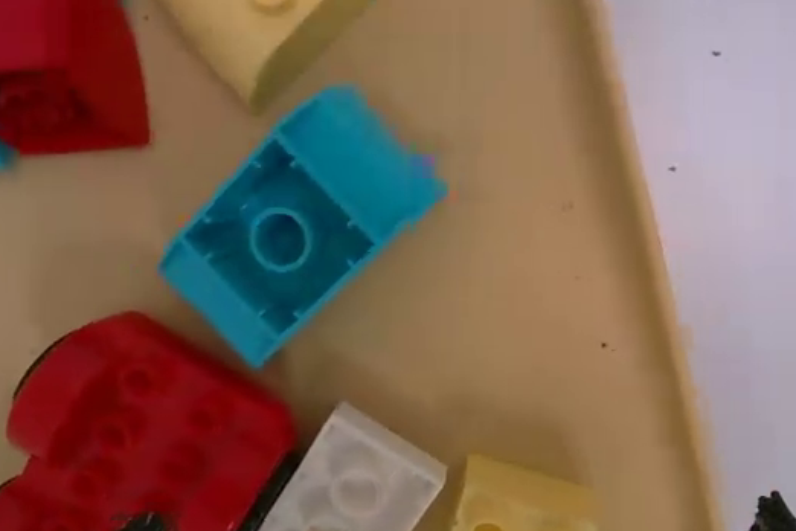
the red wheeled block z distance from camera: 13.9 cm
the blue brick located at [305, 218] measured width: 3.2 cm
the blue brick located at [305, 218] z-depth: 12.6 cm
